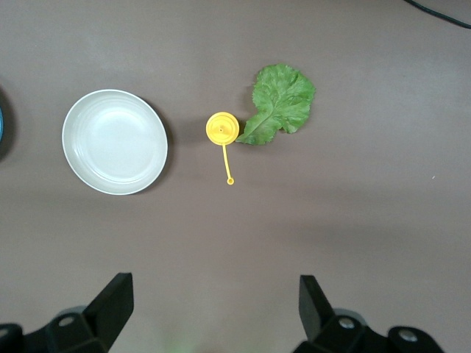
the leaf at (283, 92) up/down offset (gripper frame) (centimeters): 17.4 up
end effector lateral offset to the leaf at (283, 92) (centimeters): 9.9 right
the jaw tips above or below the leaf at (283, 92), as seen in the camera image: below
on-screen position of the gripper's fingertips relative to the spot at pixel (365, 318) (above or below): above
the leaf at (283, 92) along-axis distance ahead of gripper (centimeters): 37.8
